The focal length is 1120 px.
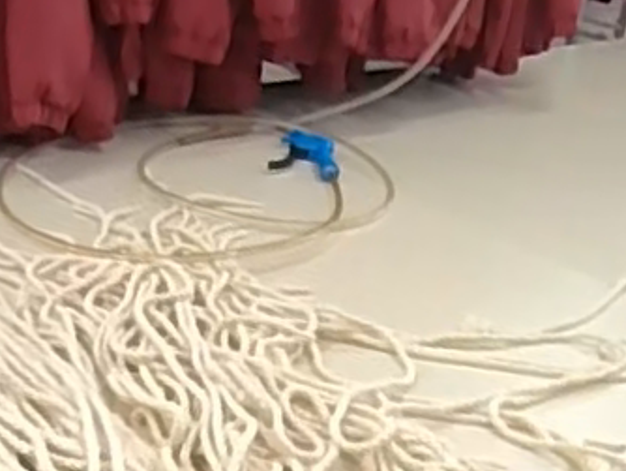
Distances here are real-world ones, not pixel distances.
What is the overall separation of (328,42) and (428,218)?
0.328 m

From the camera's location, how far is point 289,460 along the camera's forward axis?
0.766 meters

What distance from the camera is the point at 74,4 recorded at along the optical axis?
1229mm

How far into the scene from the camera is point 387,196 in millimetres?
1311

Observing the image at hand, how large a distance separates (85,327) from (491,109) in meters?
1.077

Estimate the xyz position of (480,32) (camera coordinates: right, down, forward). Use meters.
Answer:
(0.253, -0.305, 1.691)

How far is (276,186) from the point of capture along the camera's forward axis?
50.93 inches

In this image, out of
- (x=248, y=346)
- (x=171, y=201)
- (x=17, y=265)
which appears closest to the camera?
(x=248, y=346)

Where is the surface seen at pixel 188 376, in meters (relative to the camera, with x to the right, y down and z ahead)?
(-0.094, 0.106, 0.838)

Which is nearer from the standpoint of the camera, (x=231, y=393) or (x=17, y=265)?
(x=231, y=393)

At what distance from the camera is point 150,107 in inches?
58.21

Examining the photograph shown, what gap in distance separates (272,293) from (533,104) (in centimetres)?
97.5

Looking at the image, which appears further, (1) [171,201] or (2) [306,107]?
(2) [306,107]

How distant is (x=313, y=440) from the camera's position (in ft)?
2.600

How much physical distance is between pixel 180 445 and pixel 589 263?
0.712 metres

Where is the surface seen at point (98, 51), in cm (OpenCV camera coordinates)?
(-24.9, -21.3, 129.6)

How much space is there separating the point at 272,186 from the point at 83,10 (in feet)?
0.946

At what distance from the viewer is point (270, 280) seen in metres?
1.058

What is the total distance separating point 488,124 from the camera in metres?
1.806

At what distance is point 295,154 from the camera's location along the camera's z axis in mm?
1380

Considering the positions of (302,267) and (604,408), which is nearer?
(604,408)

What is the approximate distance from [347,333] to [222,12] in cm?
52.4

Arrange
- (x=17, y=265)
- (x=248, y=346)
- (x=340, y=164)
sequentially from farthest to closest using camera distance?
1. (x=340, y=164)
2. (x=17, y=265)
3. (x=248, y=346)
